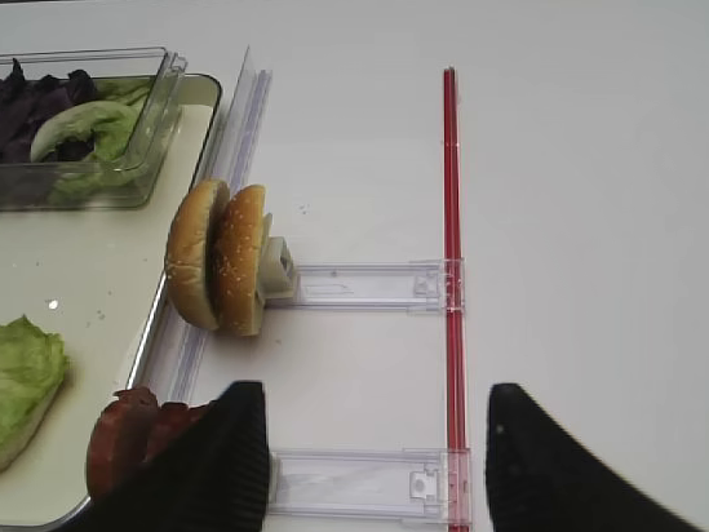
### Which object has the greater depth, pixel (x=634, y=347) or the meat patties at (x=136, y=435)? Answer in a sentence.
Pixel (x=634, y=347) is the more distant one.

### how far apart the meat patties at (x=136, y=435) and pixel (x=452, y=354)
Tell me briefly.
Just about 179 millimetres.

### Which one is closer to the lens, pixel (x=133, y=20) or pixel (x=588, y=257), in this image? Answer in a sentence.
Pixel (x=588, y=257) is closest.

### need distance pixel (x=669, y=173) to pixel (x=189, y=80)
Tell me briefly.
~383 millimetres

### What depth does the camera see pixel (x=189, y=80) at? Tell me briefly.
Approximately 531 millimetres.

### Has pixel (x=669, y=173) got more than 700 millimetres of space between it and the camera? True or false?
False

